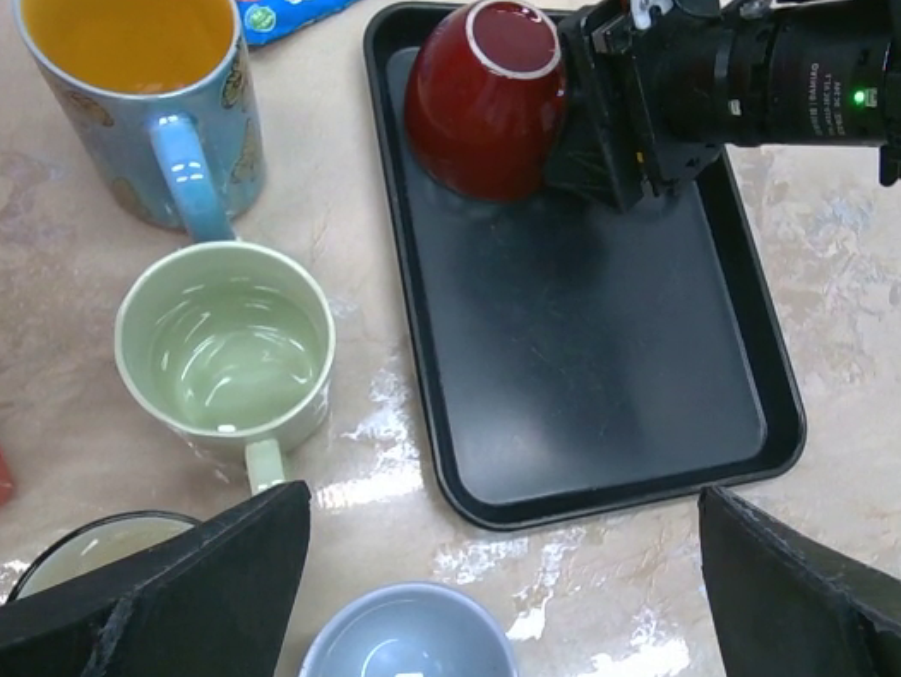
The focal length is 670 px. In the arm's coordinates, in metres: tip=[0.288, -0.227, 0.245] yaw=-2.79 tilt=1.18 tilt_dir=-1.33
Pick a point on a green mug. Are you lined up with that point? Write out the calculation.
Green mug: at (225, 326)
Where the gripper would land, going straight down: (408, 568)
Gap right in the image: about -0.103 m
Gap up in the image: about 0.118 m
Image right, in the arm's axes = (cos(yaw), sin(yaw)) = (cos(-2.79), sin(-2.79)) = (-0.939, -0.344)
Image up, in the arm's axes = (-sin(yaw), cos(yaw)) = (0.344, -0.939)
Move = gap right * image right + gap up * image up = -0.103 * (-0.939, -0.344) + 0.118 * (0.344, -0.939) = (0.137, -0.075) m
New position = tip + move = (0.288, -0.227) + (0.137, -0.075) = (0.425, -0.302) m
Distance to move = sqrt(0.137^2 + (-0.075)^2) = 0.156 m
Lined up (within 0.02 m)? 0.156 >= 0.02, so no
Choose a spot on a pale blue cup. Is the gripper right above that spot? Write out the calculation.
Pale blue cup: at (179, 161)
Where the gripper would land, going straight down: (408, 568)
Gap right in the image: about -0.114 m
Gap up in the image: about 0.157 m
Image right, in the arm's axes = (cos(yaw), sin(yaw)) = (cos(-2.79), sin(-2.79)) = (-0.939, -0.344)
Image up, in the arm's axes = (-sin(yaw), cos(yaw)) = (0.344, -0.939)
Move = gap right * image right + gap up * image up = -0.114 * (-0.939, -0.344) + 0.157 * (0.344, -0.939) = (0.161, -0.108) m
New position = tip + move = (0.288, -0.227) + (0.161, -0.108) = (0.449, -0.335) m
Distance to move = sqrt(0.161^2 + (-0.108)^2) = 0.194 m
Lined up (within 0.02 m)? 0.194 >= 0.02, so no
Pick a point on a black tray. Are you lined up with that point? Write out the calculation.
Black tray: at (602, 355)
Where the gripper would land, going straight down: (408, 568)
Gap right in the image: about 0.114 m
Gap up in the image: about 0.133 m
Image right, in the arm's axes = (cos(yaw), sin(yaw)) = (cos(-2.79), sin(-2.79)) = (-0.939, -0.344)
Image up, in the arm's axes = (-sin(yaw), cos(yaw)) = (0.344, -0.939)
Move = gap right * image right + gap up * image up = 0.114 * (-0.939, -0.344) + 0.133 * (0.344, -0.939) = (-0.061, -0.164) m
New position = tip + move = (0.288, -0.227) + (-0.061, -0.164) = (0.227, -0.391) m
Distance to move = sqrt((-0.061)^2 + (-0.164)^2) = 0.175 m
Lined up (within 0.02 m)? 0.175 >= 0.02, so no
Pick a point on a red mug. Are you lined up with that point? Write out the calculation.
Red mug: at (487, 77)
Where the gripper would land, going straight down: (408, 568)
Gap right in the image: about 0.020 m
Gap up in the image: about 0.254 m
Image right, in the arm's axes = (cos(yaw), sin(yaw)) = (cos(-2.79), sin(-2.79)) = (-0.939, -0.344)
Image up, in the arm's axes = (-sin(yaw), cos(yaw)) = (0.344, -0.939)
Move = gap right * image right + gap up * image up = 0.020 * (-0.939, -0.344) + 0.254 * (0.344, -0.939) = (0.069, -0.245) m
New position = tip + move = (0.288, -0.227) + (0.069, -0.245) = (0.357, -0.472) m
Distance to move = sqrt(0.069^2 + (-0.245)^2) = 0.255 m
Lined up (within 0.02 m)? 0.255 >= 0.02, so no
